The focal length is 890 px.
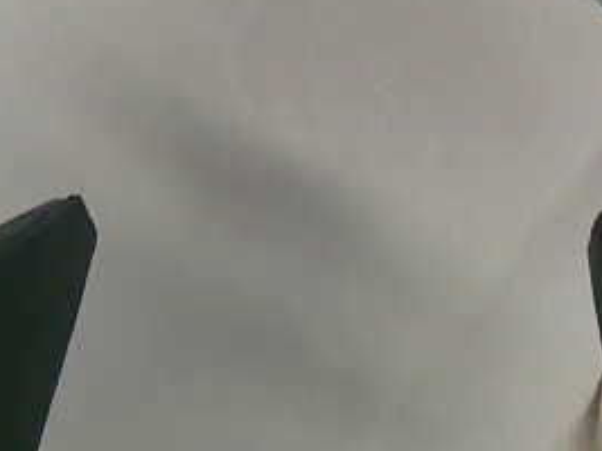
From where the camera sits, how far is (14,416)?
0.420ft

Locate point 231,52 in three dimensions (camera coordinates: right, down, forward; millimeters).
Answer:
(-24, -60, 304)

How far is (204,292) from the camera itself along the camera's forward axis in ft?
0.995

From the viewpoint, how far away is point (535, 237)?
29.8 centimetres

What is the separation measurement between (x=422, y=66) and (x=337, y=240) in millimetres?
68

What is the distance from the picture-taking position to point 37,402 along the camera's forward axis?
137mm

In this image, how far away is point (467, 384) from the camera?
11.84 inches

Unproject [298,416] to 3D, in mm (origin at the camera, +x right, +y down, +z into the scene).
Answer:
(0, 62, 302)

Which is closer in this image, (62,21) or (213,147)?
(62,21)

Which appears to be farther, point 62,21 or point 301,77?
point 301,77

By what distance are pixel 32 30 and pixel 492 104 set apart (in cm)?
15.5

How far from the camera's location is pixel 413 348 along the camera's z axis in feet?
0.987

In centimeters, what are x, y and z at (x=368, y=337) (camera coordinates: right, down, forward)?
(2.3, 3.7, 30.1)

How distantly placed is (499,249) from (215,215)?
0.097 m

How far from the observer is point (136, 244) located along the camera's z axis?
30.6 centimetres

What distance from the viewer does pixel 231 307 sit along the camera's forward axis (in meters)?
0.303

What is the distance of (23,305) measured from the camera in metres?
0.129

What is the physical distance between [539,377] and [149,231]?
141 millimetres

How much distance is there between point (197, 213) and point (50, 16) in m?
0.081

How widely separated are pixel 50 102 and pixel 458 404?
168 millimetres
